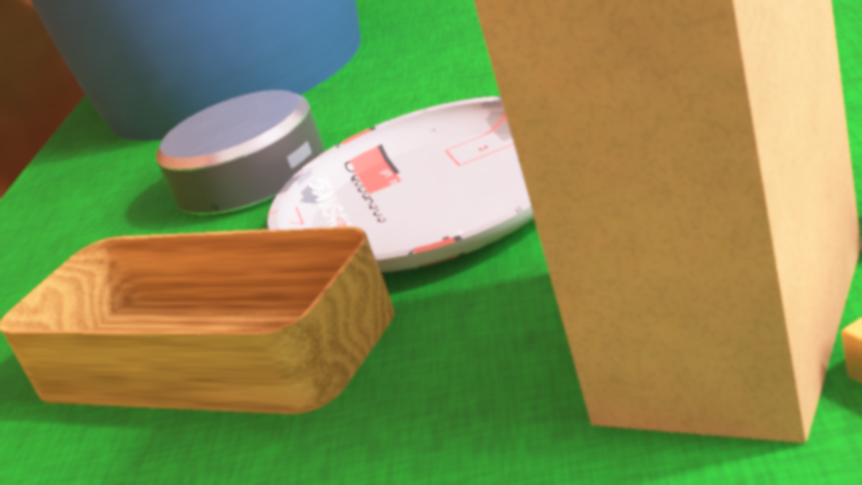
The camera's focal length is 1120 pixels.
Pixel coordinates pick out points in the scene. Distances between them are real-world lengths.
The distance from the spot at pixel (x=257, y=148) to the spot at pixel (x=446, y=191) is 4.1 inches.
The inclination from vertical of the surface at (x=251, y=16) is 6 degrees.
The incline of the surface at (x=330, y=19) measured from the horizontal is 82 degrees.
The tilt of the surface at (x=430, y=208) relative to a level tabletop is 0 degrees.
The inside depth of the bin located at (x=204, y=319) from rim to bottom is 1.3 inches.
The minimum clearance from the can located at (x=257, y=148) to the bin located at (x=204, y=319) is 2.9 inches.
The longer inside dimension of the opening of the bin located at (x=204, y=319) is 5.8 inches.
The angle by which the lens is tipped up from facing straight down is 63 degrees.
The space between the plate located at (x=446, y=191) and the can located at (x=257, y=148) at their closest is 0.6 inches.
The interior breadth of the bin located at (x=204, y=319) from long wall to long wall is 2.7 inches.
